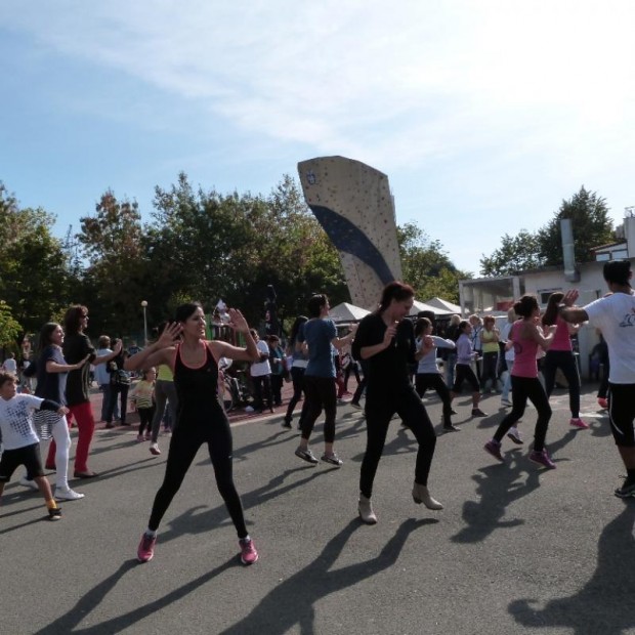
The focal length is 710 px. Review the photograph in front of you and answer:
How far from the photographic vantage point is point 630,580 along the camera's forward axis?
13.1 ft

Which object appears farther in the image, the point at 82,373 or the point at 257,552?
the point at 82,373

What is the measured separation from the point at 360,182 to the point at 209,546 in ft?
42.4

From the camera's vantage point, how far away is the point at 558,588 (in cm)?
397

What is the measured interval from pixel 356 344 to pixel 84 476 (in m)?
4.28

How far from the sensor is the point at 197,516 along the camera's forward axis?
607 cm

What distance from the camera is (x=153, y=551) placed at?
5094 mm

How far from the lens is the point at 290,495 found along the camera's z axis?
6.67 meters

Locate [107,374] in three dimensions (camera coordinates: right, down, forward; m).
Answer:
(-4.31, 1.16, 14.62)

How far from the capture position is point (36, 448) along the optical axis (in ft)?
21.7

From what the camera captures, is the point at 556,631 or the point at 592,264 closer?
the point at 556,631

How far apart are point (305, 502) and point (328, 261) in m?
38.9

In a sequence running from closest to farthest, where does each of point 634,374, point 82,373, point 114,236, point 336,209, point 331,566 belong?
point 331,566 < point 634,374 < point 82,373 < point 336,209 < point 114,236

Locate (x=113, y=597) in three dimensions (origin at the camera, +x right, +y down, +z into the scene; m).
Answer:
(-1.23, 1.68, 4.29)

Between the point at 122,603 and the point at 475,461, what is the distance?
4520 millimetres

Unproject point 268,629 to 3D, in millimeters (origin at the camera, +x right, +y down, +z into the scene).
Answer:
(-250, 1604, 3668)

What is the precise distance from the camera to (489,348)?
46.5 ft

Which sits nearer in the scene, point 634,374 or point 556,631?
point 556,631

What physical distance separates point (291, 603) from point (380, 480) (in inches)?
122

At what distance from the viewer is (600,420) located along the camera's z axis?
32.3 feet

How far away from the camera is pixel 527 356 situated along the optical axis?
740 centimetres

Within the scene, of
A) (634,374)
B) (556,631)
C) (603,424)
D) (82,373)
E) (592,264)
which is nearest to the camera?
(556,631)

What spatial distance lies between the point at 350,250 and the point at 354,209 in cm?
99
